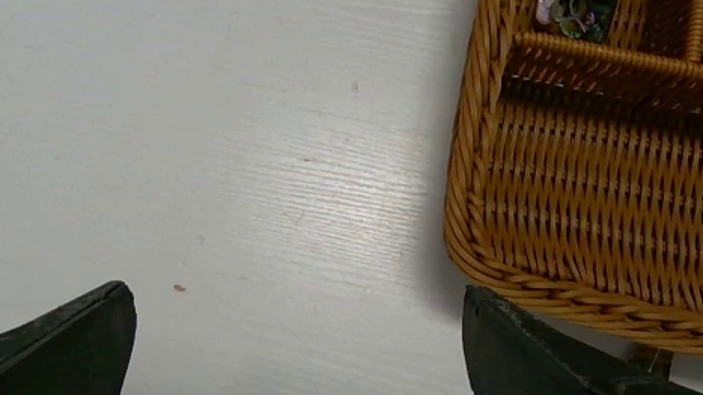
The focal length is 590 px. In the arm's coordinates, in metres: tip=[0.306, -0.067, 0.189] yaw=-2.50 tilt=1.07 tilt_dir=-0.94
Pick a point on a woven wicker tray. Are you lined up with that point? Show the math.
Woven wicker tray: at (626, 195)
Spot straight below the gripper: (306, 320)
Offset right in the picture: about 0.176 m
Offset up in the picture: about 0.067 m
Picture right, in the arm's axes = (cos(yaw), sin(yaw)) = (cos(-2.50), sin(-2.50)) = (-0.801, -0.598)
Picture up, in the arm's axes = (-sin(yaw), cos(yaw)) = (0.598, -0.801)
Move = offset right * picture right + offset up * picture up = 0.176 * (-0.801, -0.598) + 0.067 * (0.598, -0.801) = (-0.101, -0.159) m
Goal = tip + move = (0.306, -0.067) + (-0.101, -0.159) = (0.205, -0.226) m
Distance to move = sqrt((-0.101)^2 + (-0.159)^2) = 0.188 m
Lined up (within 0.02 m)? 0.188 >= 0.02, so no
